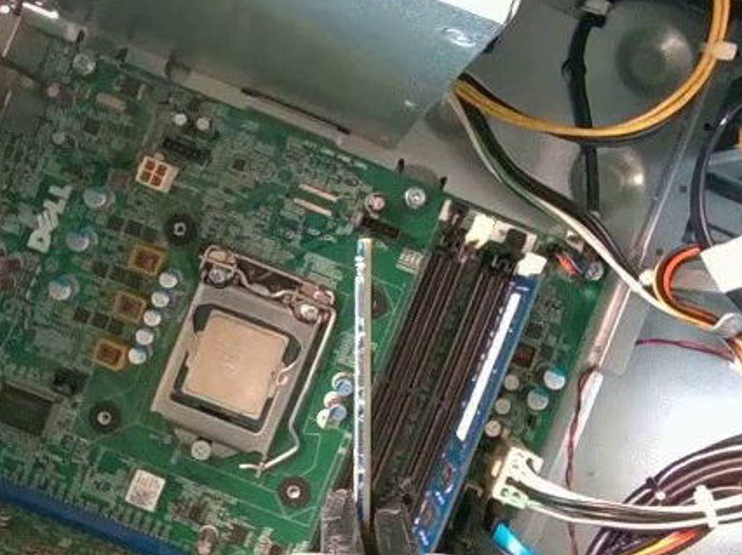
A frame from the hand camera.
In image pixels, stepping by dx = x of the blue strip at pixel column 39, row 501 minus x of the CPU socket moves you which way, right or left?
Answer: Left
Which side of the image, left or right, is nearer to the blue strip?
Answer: Left
